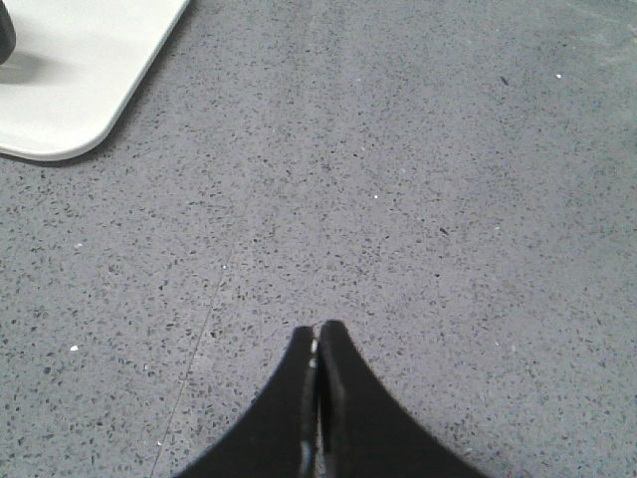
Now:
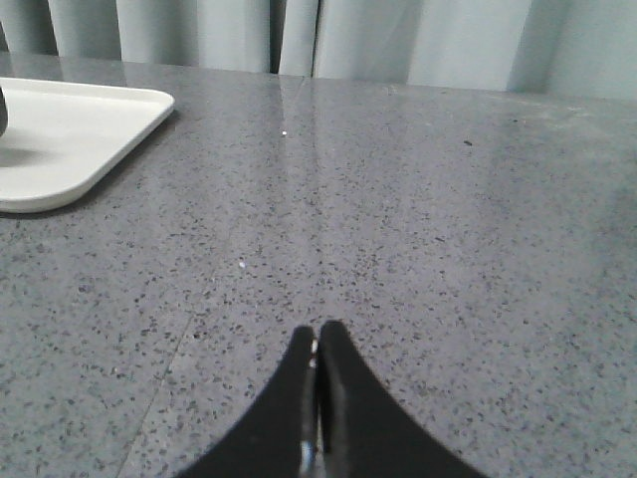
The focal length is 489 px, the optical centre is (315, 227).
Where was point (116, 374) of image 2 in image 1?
[147, 372]
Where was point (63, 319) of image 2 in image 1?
[98, 305]
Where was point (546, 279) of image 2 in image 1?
[530, 292]
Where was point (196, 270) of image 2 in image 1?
[214, 254]
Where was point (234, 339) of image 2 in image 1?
[245, 340]
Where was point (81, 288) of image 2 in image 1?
[110, 268]
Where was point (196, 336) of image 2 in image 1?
[213, 334]
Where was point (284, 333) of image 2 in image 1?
[288, 337]
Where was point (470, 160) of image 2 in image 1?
[499, 111]
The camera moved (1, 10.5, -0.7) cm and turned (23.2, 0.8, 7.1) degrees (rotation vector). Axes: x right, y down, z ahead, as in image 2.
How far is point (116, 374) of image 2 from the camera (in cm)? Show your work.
In image 1: (147, 372)
Lens distortion: small
Without the rotation = (147, 372) rotated by (-23.2, -0.8, -7.1) degrees = (133, 663)
Shift in y = 663 - 374 = 289 px
Pixels from centre = 663 - 227 = 436 px
Depth = (focal length * move down - pixels from centre * move ahead) / shift = (489 * 10.5 - 436 * (-0.7)) / 289 = (5134.5 - (-305.2)) / 289 = 5439.7 / 289 = 18.8 cm
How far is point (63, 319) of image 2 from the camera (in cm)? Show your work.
In image 1: (98, 305)
Lens distortion: small
Without the rotation = (98, 305) rotated by (-23.2, -0.8, -7.1) degrees = (76, 571)
Shift in y = 571 - 319 = 252 px
Pixels from centre = 571 - 227 = 344 px
Depth = (focal length * move down - pixels from centre * move ahead) / shift = (489 * 10.5 - 344 * (-0.7)) / 252 = (5134.5 - (-240.8)) / 252 = 5375.3 / 252 = 21.3 cm
